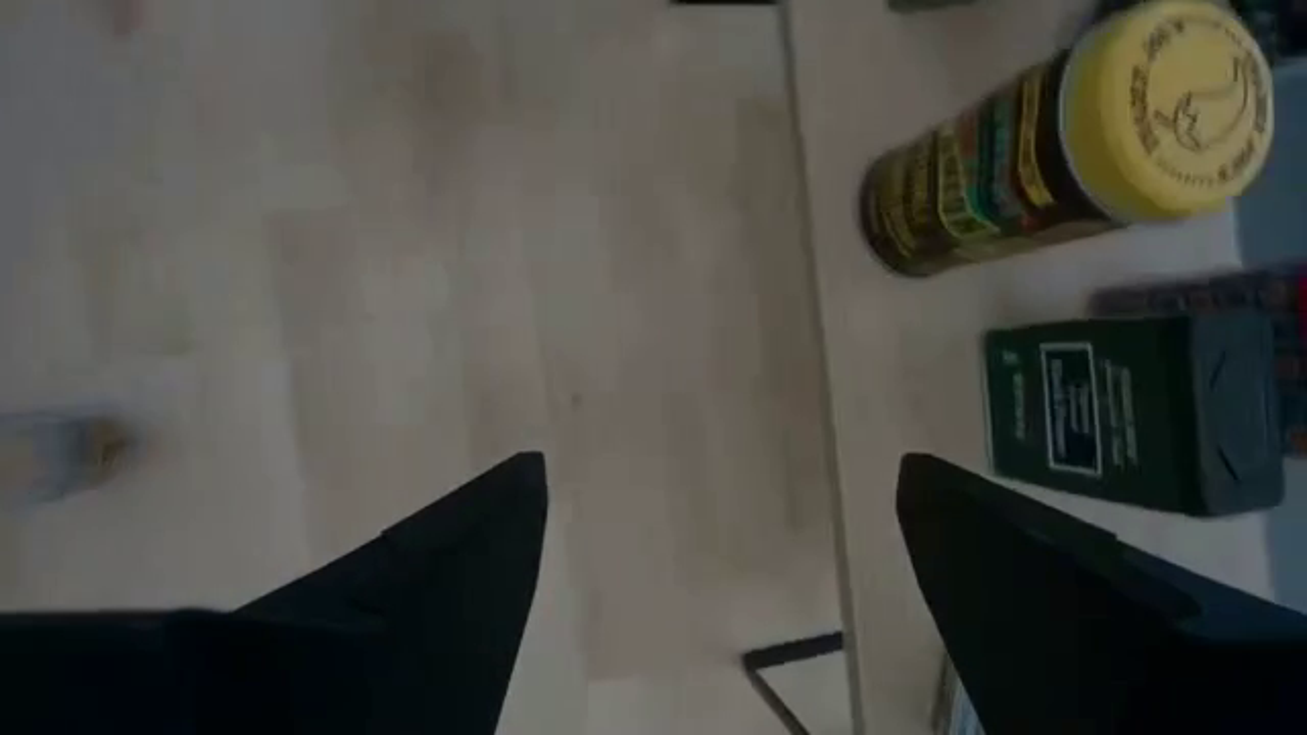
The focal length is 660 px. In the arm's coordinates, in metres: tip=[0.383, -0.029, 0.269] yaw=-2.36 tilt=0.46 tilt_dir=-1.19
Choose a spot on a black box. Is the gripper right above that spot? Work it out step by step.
Black box: pixel (1134, 417)
Spot straight below the gripper: (585, 432)
Gap right in the image ~ 0.149 m
Gap up in the image ~ 0.011 m
Image right, in the arm's axes = (cos(yaw), sin(yaw)) = (cos(-2.36), sin(-2.36)) = (-0.710, -0.704)
Image up, in the arm's axes = (-sin(yaw), cos(yaw)) = (0.704, -0.710)
Move = gap right * image right + gap up * image up = 0.149 * (-0.710, -0.704) + 0.011 * (0.704, -0.710) = (-0.098, -0.113) m
New position = tip + move = (0.383, -0.029) + (-0.098, -0.113) = (0.285, -0.142) m
Length of the move = sqrt((-0.098)**2 + (-0.113)**2) = 0.150 m
Lined up (within 0.02 m)? 0.150 >= 0.02, so no
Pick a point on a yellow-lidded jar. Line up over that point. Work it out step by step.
Yellow-lidded jar: pixel (1062, 131)
Spot straight below the gripper: (585, 432)
Gap right in the image ~ 0.090 m
Gap up in the image ~ 0.078 m
Image right, in the arm's axes = (cos(yaw), sin(yaw)) = (cos(-2.36), sin(-2.36)) = (-0.710, -0.704)
Image up, in the arm's axes = (-sin(yaw), cos(yaw)) = (0.704, -0.710)
Move = gap right * image right + gap up * image up = 0.090 * (-0.710, -0.704) + 0.078 * (0.704, -0.710) = (-0.009, -0.119) m
New position = tip + move = (0.383, -0.029) + (-0.009, -0.119) = (0.374, -0.148) m
Length of the move = sqrt((-0.009)**2 + (-0.119)**2) = 0.119 m
Lined up already (within 0.02 m)? 0.119 >= 0.02, so no
